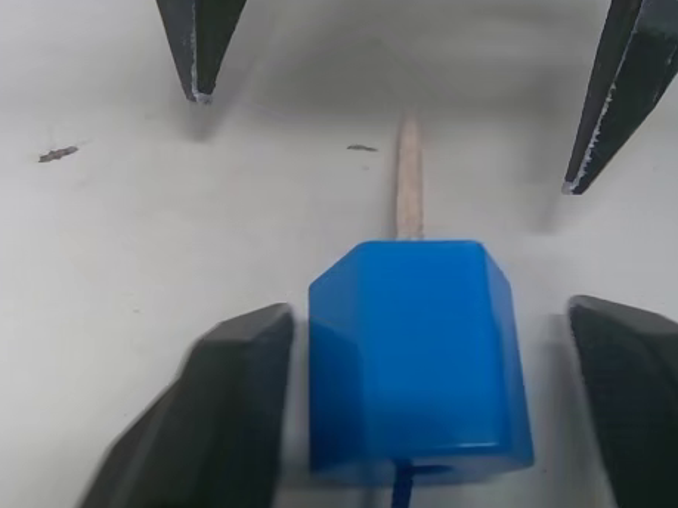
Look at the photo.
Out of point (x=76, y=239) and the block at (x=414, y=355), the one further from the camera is point (x=76, y=239).
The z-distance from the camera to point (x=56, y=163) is 4.7 inches.
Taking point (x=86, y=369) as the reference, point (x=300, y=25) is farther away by 1.6 inches.
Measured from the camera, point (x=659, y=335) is 2.8 inches away.
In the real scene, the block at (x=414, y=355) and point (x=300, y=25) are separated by 3.7 inches, point to point.
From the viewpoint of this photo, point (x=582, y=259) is 4.2 inches away.
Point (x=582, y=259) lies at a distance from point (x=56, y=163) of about 4.1 inches.
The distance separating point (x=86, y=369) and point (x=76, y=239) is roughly 1.0 inches.
